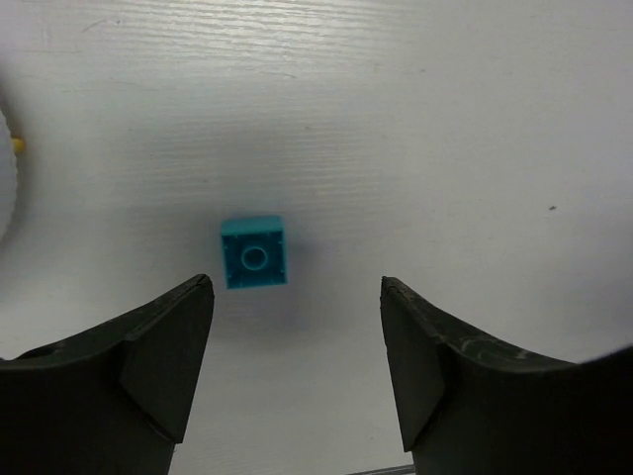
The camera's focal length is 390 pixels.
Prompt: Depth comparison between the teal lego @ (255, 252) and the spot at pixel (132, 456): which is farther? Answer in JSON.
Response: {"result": "teal lego @ (255, 252)"}

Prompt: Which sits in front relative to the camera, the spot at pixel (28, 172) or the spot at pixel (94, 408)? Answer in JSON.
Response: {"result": "spot at pixel (94, 408)"}

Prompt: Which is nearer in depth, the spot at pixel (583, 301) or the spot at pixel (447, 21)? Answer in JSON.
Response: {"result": "spot at pixel (447, 21)"}

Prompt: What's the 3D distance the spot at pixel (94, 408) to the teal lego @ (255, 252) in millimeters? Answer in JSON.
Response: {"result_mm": 135}

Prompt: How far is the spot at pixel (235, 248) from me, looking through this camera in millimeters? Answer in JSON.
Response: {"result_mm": 198}

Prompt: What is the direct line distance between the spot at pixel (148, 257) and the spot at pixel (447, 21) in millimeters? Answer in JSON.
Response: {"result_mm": 197}

